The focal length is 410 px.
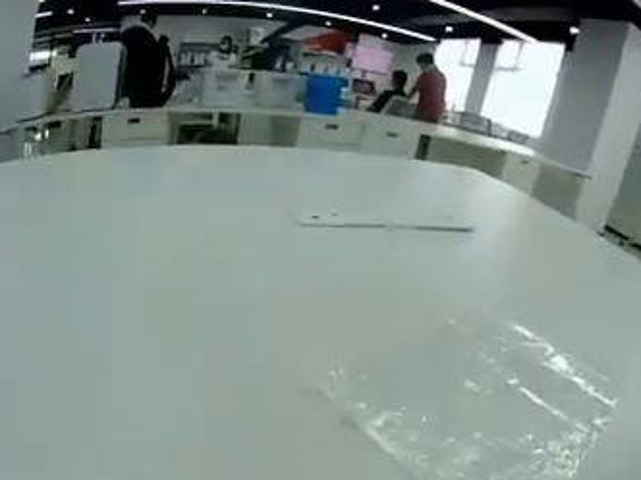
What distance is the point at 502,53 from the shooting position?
5.716 m

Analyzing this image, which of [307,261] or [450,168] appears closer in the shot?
[307,261]

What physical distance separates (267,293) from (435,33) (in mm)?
7875

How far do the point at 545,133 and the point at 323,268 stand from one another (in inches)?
185.95

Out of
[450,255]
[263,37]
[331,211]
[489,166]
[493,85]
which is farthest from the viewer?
[263,37]

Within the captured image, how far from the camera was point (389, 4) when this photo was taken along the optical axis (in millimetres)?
6381

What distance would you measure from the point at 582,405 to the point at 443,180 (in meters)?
0.848

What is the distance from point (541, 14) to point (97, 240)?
5.824 m

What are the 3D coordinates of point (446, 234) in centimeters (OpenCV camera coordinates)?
(20.0, -1.2, 63.2)

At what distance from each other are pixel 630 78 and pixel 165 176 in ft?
15.139

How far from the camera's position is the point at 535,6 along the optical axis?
437.4cm

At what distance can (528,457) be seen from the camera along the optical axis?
0.719 ft

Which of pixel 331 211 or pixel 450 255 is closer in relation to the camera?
pixel 450 255

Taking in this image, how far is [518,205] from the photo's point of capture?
3.144 feet

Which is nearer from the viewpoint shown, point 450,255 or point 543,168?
point 450,255

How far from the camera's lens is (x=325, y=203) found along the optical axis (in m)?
0.685

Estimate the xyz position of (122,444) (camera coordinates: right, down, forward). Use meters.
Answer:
(-0.128, 0.113, 0.207)

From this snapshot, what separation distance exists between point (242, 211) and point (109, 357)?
0.355m

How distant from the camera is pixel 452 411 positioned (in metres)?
0.261

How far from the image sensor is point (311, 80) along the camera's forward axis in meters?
2.520

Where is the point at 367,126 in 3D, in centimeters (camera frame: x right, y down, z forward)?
(27.5, -74.1, 257.4)

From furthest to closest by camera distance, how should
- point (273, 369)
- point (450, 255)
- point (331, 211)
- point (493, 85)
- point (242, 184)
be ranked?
point (493, 85) > point (242, 184) > point (331, 211) > point (450, 255) > point (273, 369)

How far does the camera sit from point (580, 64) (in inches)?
145.66
